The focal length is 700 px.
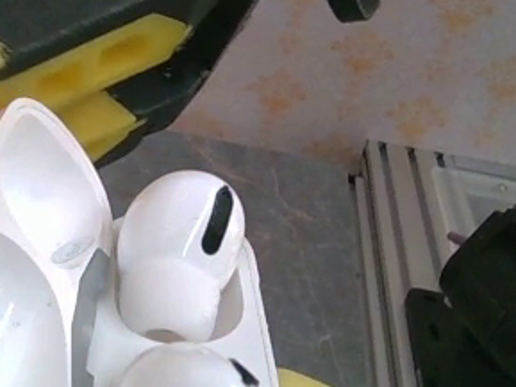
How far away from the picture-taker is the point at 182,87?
15.1 cm

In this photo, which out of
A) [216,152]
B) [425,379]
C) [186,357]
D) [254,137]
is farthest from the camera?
[254,137]

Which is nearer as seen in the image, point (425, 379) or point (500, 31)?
point (425, 379)

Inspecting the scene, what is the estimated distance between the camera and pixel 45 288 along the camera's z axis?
0.216ft

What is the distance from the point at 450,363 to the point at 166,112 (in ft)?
1.309

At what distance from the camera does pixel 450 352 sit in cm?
51.9

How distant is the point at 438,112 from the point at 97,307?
694mm

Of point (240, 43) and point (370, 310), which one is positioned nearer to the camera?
point (370, 310)

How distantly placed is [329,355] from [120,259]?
45.4 centimetres

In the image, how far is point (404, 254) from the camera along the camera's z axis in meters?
0.620

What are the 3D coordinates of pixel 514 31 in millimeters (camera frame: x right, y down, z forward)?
(234, -150, 677)

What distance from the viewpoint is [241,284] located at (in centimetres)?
8.1

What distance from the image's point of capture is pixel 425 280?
1.973 ft

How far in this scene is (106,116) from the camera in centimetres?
13.9

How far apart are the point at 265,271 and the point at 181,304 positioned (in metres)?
0.494

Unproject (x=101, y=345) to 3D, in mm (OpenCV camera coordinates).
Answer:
(-15, 15, 68)

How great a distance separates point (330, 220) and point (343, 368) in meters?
0.161

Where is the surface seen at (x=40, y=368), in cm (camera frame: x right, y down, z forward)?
(-1.9, 1.5, 5.9)

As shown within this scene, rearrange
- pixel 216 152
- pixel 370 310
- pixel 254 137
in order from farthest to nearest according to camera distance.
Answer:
pixel 254 137
pixel 216 152
pixel 370 310

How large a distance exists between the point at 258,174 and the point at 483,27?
248 mm

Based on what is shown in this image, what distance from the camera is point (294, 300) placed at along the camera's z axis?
21.55 inches

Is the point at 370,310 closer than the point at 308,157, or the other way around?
the point at 370,310

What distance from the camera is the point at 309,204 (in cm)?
64.8
